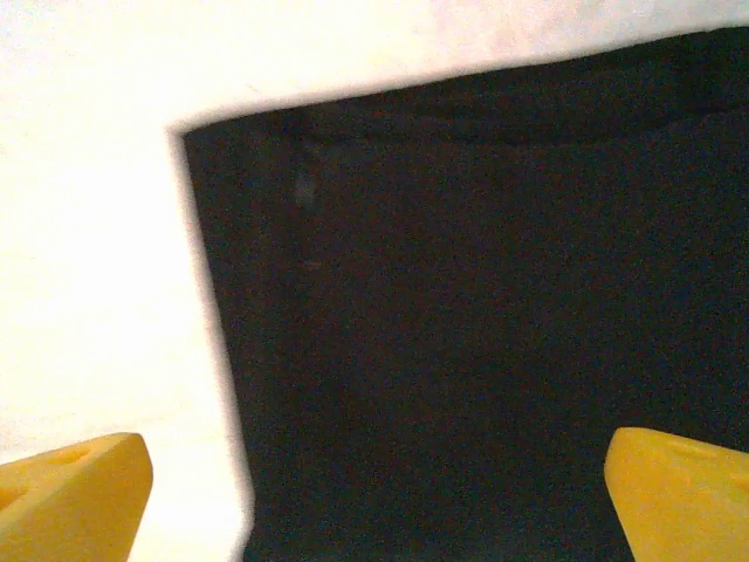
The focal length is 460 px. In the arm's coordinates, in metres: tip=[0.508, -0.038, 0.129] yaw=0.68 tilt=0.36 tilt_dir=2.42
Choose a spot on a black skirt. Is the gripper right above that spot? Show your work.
Black skirt: at (468, 328)
Going straight down, the gripper lands at: (390, 340)
Error right in the image: about 0.033 m
Error up in the image: about 0.006 m
Image right, in the arm's axes = (cos(yaw), sin(yaw)) = (cos(0.68), sin(0.68)) = (0.778, 0.629)
Image up, in the arm's axes = (-sin(yaw), cos(yaw)) = (-0.629, 0.778)
Move = error right * image right + error up * image up = 0.033 * (0.778, 0.629) + 0.006 * (-0.629, 0.778) = (0.022, 0.025) m
Target = tip + move = (0.508, -0.038) + (0.022, 0.025) = (0.530, -0.013) m
Distance to move = sqrt(0.022^2 + 0.025^2) = 0.033 m
Lined up (within 0.02 m)? 0.033 >= 0.02, so no
